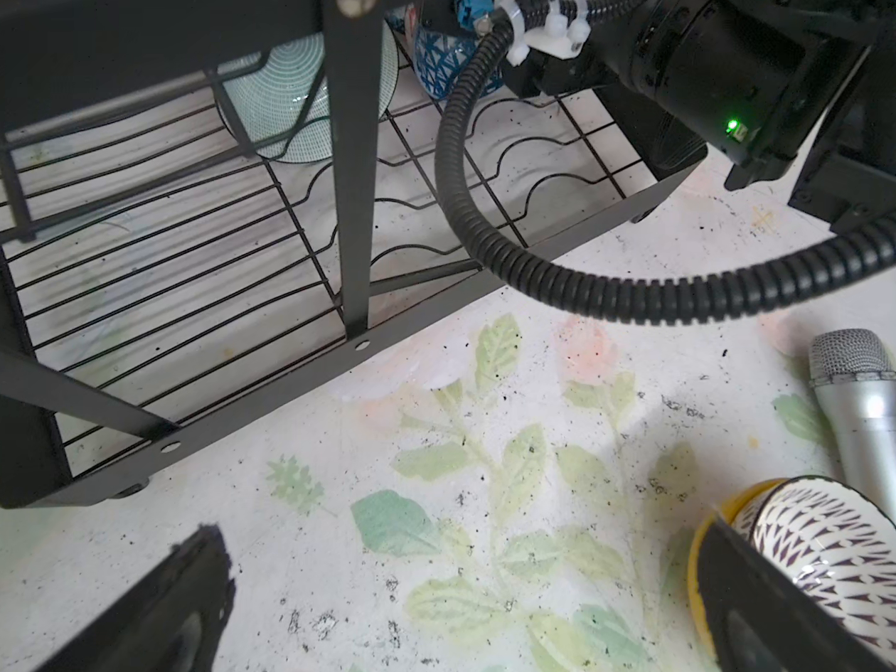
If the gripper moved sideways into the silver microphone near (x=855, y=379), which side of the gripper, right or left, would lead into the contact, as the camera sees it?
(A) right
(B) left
(A)
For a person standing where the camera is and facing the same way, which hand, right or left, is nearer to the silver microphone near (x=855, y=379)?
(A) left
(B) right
(B)
